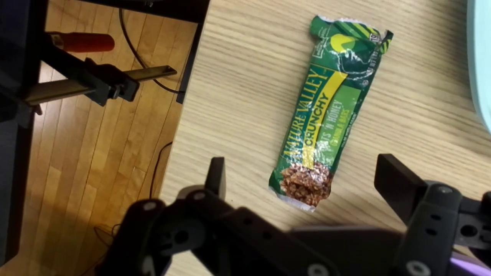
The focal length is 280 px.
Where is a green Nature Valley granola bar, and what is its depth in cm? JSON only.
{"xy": [351, 45], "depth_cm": 16.7}
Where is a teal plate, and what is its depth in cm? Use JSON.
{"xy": [480, 87], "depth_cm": 15.6}
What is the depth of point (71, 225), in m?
1.28
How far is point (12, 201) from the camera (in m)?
0.24
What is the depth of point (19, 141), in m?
0.22
